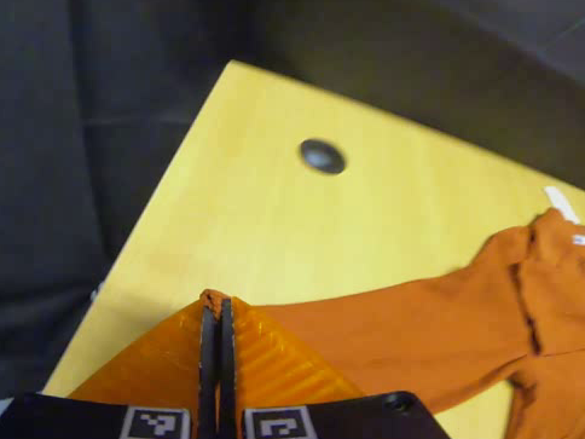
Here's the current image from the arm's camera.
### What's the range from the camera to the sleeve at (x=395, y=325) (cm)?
28.0 cm

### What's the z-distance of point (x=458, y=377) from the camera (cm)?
25.8 cm

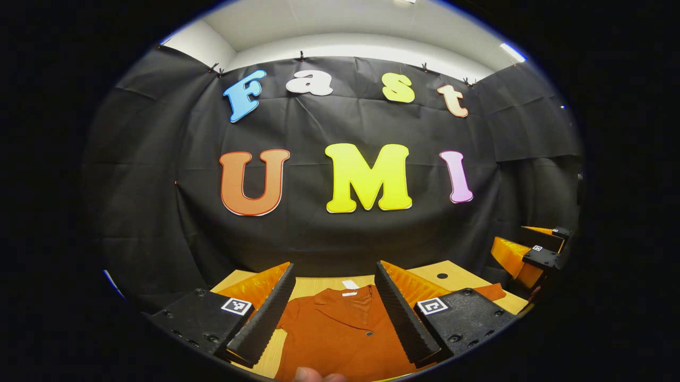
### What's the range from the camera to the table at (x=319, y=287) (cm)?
59.5 cm

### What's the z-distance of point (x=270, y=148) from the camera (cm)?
63.0 cm

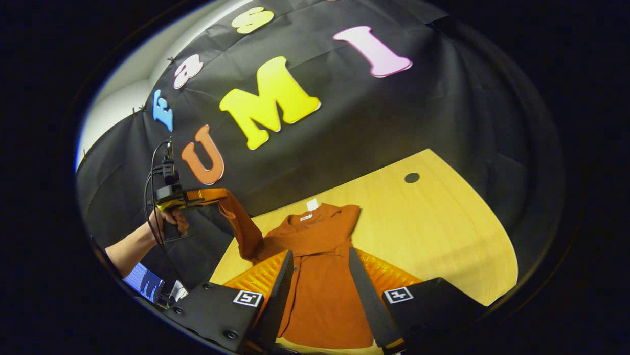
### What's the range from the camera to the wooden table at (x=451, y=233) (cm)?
25.4 cm

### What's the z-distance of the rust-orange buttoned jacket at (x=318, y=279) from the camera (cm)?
35.1 cm

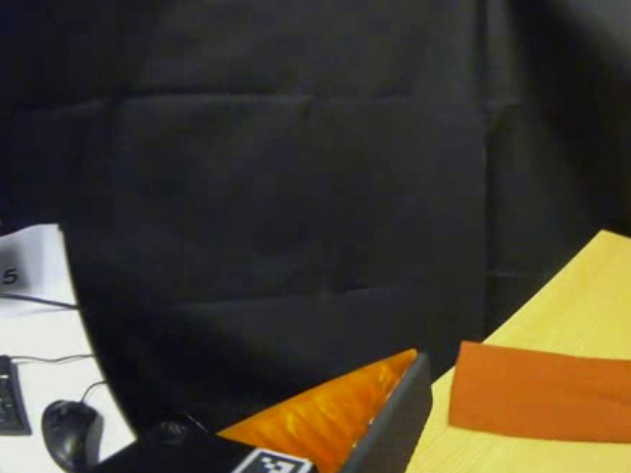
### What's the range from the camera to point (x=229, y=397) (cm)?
75.5 cm

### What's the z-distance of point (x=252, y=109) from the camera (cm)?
57.6 cm

